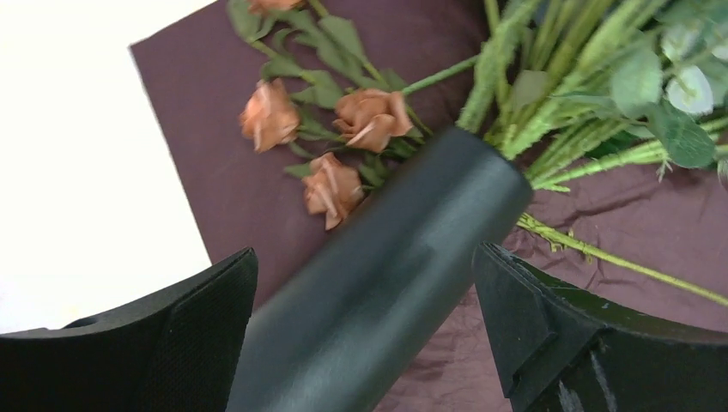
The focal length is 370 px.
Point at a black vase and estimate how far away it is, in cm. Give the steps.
Position in the image: (340, 332)
Endpoints: (323, 249), (430, 336)
Span in pixels = √((430 − 323)² + (336 − 249)²) = 138 px
Real span ≈ 7.8 cm
Distance from the camera = focal length × real span / span in pixels = 370 × 7.8 / 138 = 20.9 cm
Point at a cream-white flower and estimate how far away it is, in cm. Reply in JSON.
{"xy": [688, 90], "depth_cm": 17.7}
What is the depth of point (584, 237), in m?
0.258
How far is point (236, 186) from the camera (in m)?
0.295
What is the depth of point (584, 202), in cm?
25.9
